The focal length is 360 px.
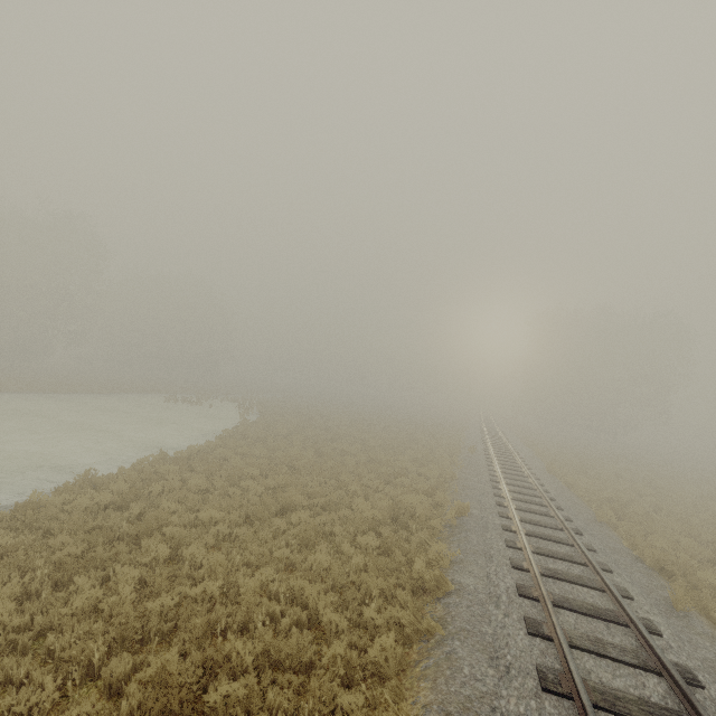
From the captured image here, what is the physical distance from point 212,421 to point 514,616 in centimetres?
2580

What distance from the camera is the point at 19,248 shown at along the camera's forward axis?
34625 millimetres

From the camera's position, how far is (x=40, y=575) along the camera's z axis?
6.60 m

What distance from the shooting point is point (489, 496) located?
14.4 metres

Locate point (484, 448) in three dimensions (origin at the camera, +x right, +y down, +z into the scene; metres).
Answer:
(9.31, 6.60, 26.23)

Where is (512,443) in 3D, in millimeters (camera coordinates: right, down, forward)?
(13505, 7459, 31203)

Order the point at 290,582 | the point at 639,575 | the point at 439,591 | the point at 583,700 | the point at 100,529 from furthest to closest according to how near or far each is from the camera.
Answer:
the point at 639,575, the point at 100,529, the point at 439,591, the point at 290,582, the point at 583,700

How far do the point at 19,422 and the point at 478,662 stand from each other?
2605 cm

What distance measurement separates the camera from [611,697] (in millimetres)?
5062

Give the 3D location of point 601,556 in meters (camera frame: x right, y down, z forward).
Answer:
(6.76, 5.52, 9.95)

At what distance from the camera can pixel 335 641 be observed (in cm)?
607

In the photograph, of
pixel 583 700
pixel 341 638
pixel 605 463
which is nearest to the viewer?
pixel 583 700

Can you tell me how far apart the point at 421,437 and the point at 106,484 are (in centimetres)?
2185

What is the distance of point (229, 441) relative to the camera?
18453 millimetres

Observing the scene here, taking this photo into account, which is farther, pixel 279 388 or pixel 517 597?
pixel 279 388

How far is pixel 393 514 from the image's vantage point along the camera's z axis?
1216 cm

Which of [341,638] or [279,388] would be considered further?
[279,388]

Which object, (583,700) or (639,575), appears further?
(639,575)
